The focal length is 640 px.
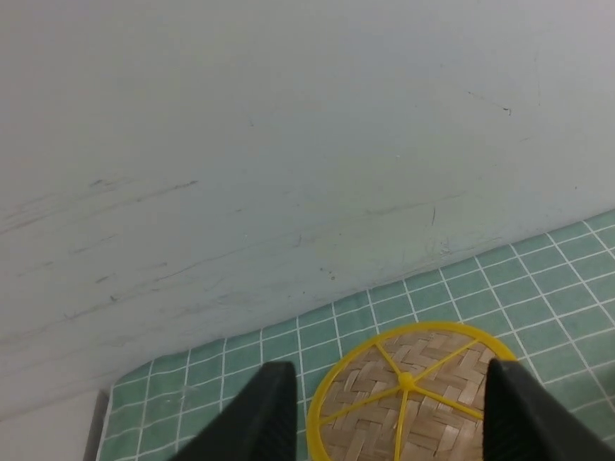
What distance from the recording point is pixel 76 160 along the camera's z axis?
0.698 m

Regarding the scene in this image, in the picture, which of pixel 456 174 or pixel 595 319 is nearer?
pixel 595 319

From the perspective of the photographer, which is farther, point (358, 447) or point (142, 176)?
point (142, 176)

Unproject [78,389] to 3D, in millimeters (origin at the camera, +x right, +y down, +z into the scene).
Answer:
(-299, 210, 872)

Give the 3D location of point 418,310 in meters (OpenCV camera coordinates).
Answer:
(0.134, 0.097, 0.764)

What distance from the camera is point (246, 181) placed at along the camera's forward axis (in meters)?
0.731

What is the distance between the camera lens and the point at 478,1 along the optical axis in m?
0.639

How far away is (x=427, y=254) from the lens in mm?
810

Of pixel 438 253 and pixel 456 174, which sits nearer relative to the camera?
pixel 456 174

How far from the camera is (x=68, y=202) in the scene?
725 mm

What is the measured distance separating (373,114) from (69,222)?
0.358 m

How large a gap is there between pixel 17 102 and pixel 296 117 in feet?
0.894

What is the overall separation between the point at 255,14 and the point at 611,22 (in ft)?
1.230

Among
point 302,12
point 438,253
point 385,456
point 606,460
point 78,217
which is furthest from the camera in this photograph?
point 438,253

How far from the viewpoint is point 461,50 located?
2.186 feet

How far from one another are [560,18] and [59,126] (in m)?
0.527

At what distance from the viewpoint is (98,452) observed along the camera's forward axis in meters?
0.761

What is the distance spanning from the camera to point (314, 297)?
83.1cm

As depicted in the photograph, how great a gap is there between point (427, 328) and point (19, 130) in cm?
47.2

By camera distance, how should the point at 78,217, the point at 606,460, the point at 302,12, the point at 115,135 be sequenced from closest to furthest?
the point at 606,460
the point at 302,12
the point at 115,135
the point at 78,217

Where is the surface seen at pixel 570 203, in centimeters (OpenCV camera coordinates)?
(33.3, -3.5, 78.6)

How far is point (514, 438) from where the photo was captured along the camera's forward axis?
91 mm

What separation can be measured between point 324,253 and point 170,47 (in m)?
0.301
